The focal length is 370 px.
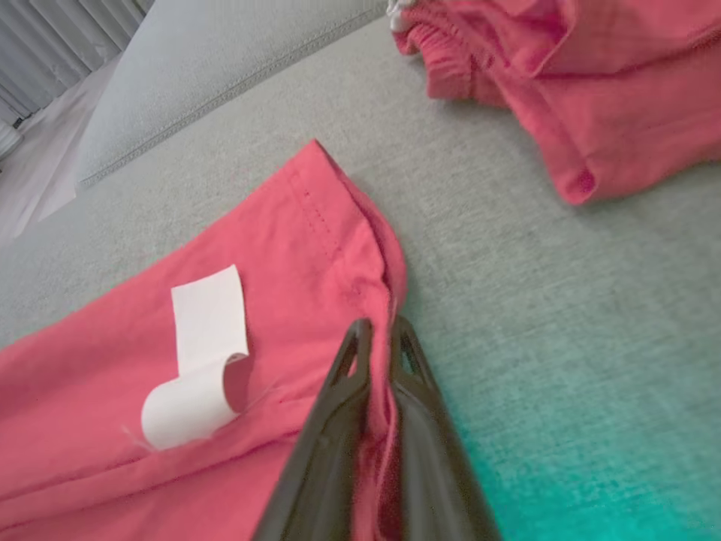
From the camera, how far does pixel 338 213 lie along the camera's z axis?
0.13m

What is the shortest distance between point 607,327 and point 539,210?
0.137 ft

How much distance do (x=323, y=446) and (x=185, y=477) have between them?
0.217 ft

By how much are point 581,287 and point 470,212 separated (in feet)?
0.14

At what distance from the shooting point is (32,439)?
0.13 meters

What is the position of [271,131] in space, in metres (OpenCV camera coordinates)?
(-0.049, -0.076, 0.212)

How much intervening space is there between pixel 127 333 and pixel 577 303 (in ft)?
0.48

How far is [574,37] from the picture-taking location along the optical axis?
0.09 metres

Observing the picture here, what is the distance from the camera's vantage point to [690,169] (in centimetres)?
10.3

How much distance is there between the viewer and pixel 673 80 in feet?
0.32

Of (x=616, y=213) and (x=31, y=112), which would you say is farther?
(x=31, y=112)

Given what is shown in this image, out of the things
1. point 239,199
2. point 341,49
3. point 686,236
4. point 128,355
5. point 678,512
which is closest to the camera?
point 678,512

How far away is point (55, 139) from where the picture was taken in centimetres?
225.9

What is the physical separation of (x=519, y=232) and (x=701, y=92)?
5.8cm

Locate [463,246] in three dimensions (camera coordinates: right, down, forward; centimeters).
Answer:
(3.3, -0.8, 11.7)

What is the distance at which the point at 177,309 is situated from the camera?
0.430 feet

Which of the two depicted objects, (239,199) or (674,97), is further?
(239,199)

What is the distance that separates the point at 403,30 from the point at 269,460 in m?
0.20

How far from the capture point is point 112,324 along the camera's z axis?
0.448 feet

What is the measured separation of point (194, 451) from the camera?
0.341 feet

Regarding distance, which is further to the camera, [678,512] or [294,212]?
[294,212]

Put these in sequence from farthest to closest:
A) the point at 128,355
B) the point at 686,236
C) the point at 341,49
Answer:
1. the point at 341,49
2. the point at 128,355
3. the point at 686,236

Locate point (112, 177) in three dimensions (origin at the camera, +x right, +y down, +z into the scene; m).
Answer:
(-0.190, -0.071, 0.293)
